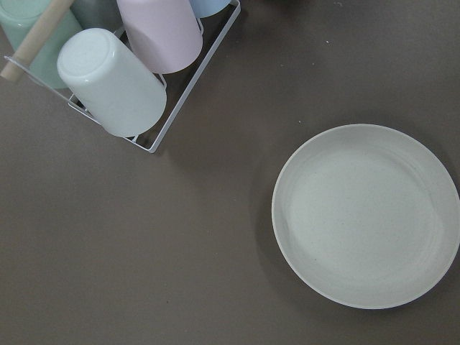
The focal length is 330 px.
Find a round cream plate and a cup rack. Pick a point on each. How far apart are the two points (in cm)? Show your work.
Round cream plate: pixel (366, 204), depth: about 38.3 cm
Cup rack: pixel (149, 140), depth: about 42.4 cm
Gap across the image: about 27.1 cm
Depth gap = 42.4 - 38.3 = 4.1 cm
Distance = sqrt(gap across the image^2 + depth gap^2) = sqrt(27.1^2 + 4.1^2) = 27.4 cm
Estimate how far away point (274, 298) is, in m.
0.380
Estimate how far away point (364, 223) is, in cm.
38.0
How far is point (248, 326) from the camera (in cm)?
37.8
